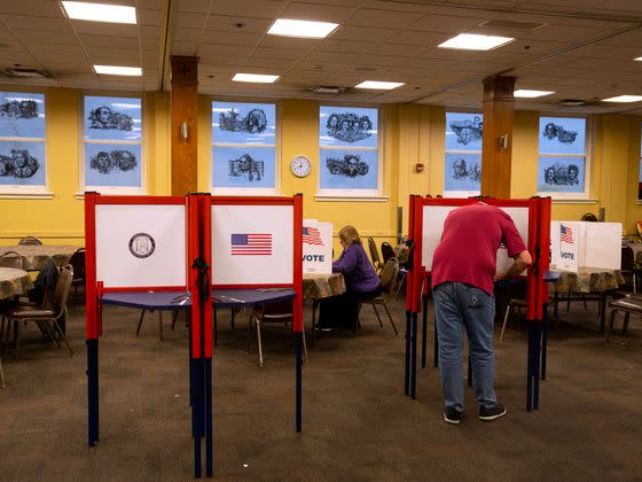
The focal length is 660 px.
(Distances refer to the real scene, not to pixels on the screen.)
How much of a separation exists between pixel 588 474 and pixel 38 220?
32.0 feet

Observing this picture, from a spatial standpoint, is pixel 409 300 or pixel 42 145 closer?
pixel 409 300

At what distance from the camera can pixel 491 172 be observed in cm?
972

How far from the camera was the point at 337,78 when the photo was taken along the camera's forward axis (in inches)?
390

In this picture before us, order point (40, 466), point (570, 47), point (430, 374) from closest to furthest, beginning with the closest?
point (40, 466) → point (430, 374) → point (570, 47)

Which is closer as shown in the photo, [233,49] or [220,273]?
[220,273]

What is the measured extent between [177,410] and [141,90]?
26.0 feet

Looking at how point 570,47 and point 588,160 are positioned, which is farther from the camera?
point 588,160

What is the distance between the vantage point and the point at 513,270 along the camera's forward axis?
162 inches

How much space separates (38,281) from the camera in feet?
19.8

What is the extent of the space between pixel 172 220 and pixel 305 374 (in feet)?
7.34

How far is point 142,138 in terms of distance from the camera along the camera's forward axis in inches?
444

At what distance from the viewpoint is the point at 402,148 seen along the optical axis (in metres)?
12.3

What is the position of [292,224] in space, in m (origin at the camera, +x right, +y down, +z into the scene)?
(-0.15, -0.09, 3.60)

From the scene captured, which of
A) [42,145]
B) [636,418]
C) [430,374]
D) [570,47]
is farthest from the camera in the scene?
[42,145]

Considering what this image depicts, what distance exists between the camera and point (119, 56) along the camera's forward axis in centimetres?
837

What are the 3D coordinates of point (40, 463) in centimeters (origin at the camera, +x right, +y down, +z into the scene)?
(-147, 116, 347)

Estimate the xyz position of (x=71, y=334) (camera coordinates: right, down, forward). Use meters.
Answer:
(-2.54, 0.95, 6.76)

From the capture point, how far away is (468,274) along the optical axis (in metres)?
3.93

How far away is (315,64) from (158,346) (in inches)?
178

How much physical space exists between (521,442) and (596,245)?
356cm

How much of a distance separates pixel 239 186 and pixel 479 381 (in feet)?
27.1

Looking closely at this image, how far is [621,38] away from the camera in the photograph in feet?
23.2
